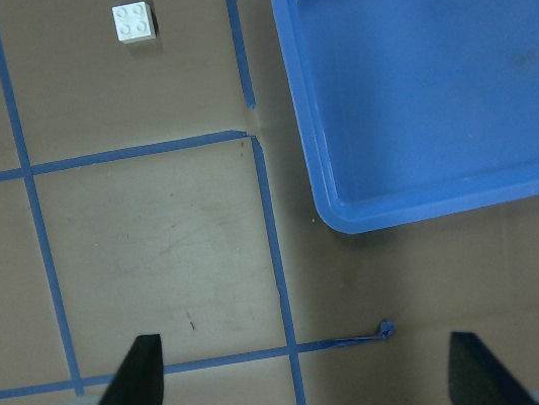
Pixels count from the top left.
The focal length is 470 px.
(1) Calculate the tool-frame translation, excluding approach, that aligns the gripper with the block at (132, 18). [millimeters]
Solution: Left 148 millimeters, up 168 millimeters.
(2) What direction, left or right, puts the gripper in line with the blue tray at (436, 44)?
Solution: Right.
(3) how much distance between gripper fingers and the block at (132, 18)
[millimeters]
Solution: 381 millimeters.
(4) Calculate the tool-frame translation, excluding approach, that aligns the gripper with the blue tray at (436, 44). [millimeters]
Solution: Right 148 millimeters, up 147 millimeters.
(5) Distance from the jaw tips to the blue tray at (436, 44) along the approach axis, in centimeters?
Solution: 32.4 centimeters.
